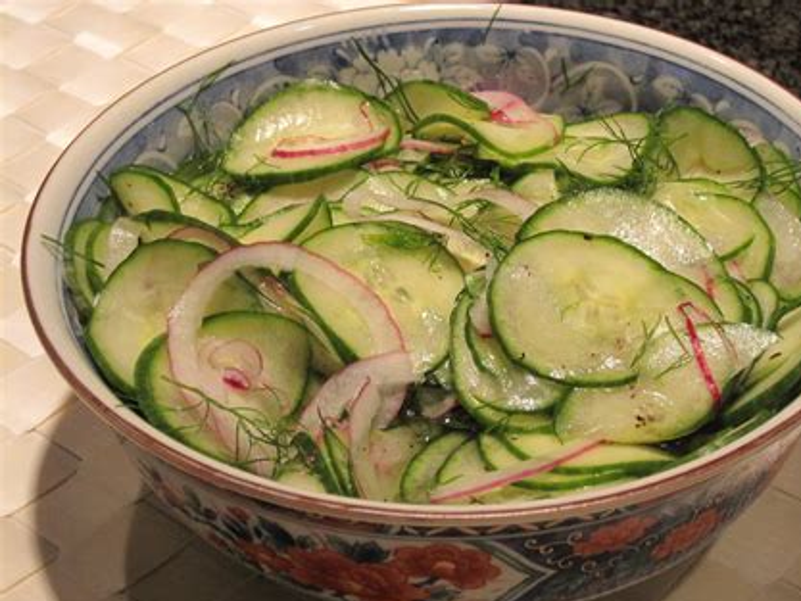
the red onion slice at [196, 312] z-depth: 38.9 cm
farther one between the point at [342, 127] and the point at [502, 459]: The point at [342, 127]
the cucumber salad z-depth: 40.2 cm
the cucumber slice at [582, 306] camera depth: 39.2 cm
